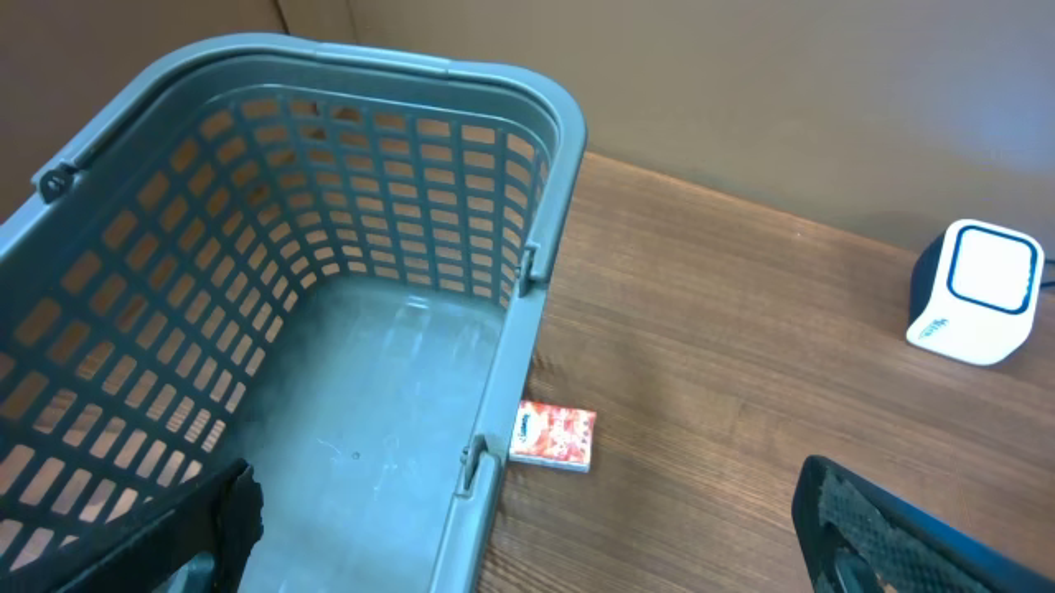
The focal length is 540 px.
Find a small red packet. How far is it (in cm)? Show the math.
Pixel: (551, 443)
Opposite edges: (548, 464), (557, 408)
Apparent size = √((557 − 548)² + (464 − 408)²) = 57 px
True size ≈ 5.1 cm
Distance = focal length × true size / apparent size = 540 × 5.1 / 57 = 48.3 cm
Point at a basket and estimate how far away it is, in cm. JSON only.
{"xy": [281, 239], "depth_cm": 49.6}
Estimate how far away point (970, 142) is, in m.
0.54
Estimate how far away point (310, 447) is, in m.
0.48
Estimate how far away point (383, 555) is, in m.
0.43
